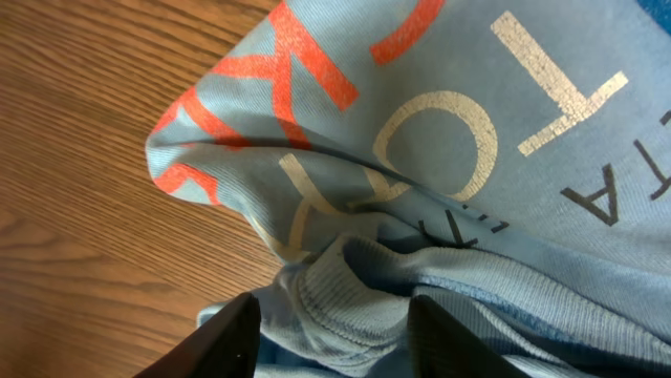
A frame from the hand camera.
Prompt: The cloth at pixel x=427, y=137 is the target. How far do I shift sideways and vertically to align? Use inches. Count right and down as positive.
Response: [1.1, -1.7]

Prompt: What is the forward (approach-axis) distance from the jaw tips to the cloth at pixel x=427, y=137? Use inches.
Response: 1.1

